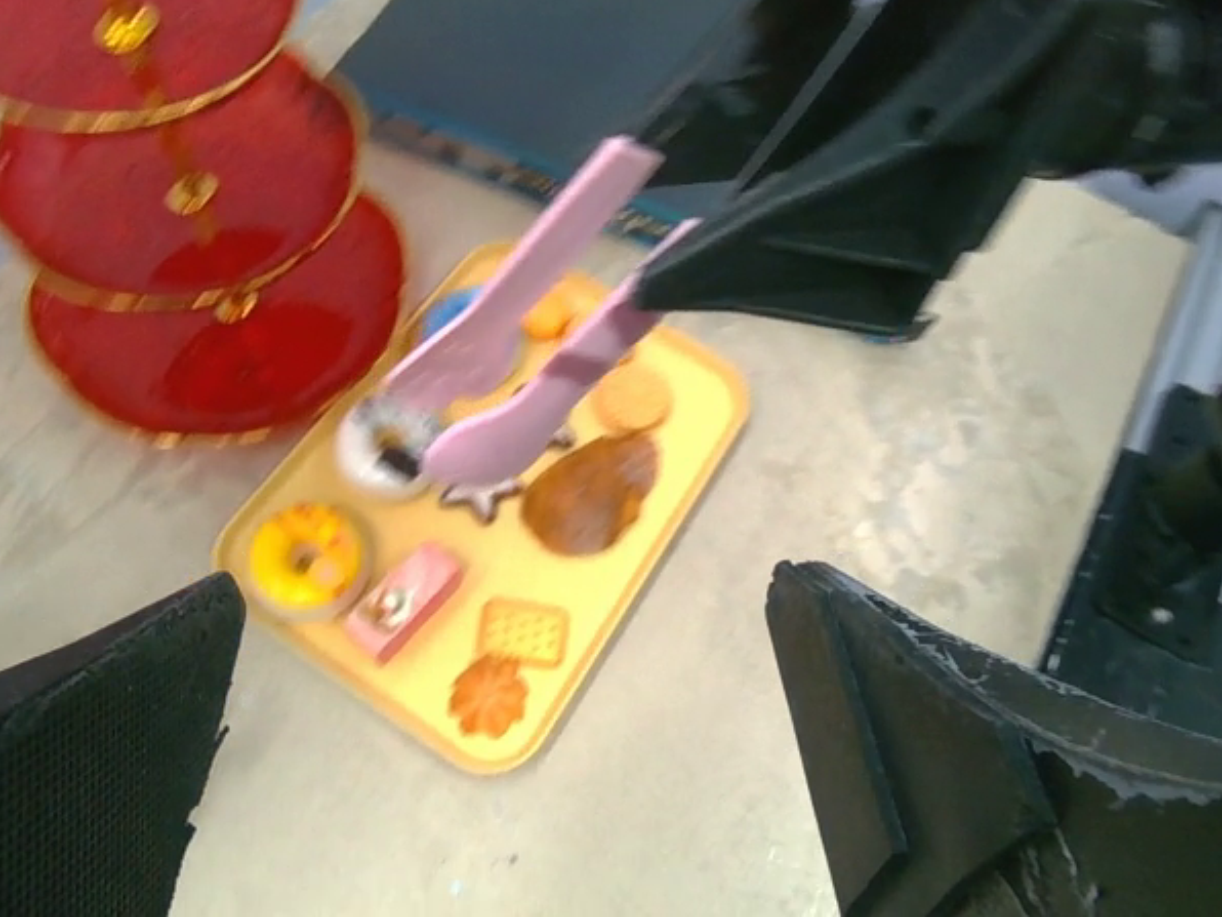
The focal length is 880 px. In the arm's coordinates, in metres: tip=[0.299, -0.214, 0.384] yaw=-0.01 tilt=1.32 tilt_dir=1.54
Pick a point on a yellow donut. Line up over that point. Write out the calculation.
Yellow donut: at (308, 546)
Going straight down, the gripper lands at: (496, 799)
Gap right in the image ~ -0.109 m
Gap up in the image ~ 0.127 m
Image right, in the arm's axes = (cos(yaw), sin(yaw)) = (cos(-0.01), sin(-0.01)) = (1.000, -0.010)
Image up, in the arm's axes = (-sin(yaw), cos(yaw)) = (0.010, 1.000)
Move = gap right * image right + gap up * image up = -0.109 * (1.000, -0.010) + 0.127 * (0.010, 1.000) = (-0.108, 0.128) m
Goal = tip + move = (0.299, -0.214) + (-0.108, 0.128) = (0.191, -0.086) m
Length of the move = sqrt((-0.108)**2 + 0.128**2) = 0.167 m
Lined up before moving (within 0.02 m)? 0.167 >= 0.02, so no
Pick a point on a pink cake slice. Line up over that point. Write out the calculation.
Pink cake slice: at (398, 604)
Going straight down, the gripper lands at: (496, 799)
Gap right in the image ~ -0.056 m
Gap up in the image ~ 0.092 m
Image right, in the arm's axes = (cos(yaw), sin(yaw)) = (cos(-0.01), sin(-0.01)) = (1.000, -0.010)
Image up, in the arm's axes = (-sin(yaw), cos(yaw)) = (0.010, 1.000)
Move = gap right * image right + gap up * image up = -0.056 * (1.000, -0.010) + 0.092 * (0.010, 1.000) = (-0.055, 0.093) m
Goal = tip + move = (0.299, -0.214) + (-0.055, 0.093) = (0.244, -0.121) m
Length of the move = sqrt((-0.055)**2 + 0.093**2) = 0.108 m
Lined up before moving (within 0.02 m)? 0.108 >= 0.02, so no
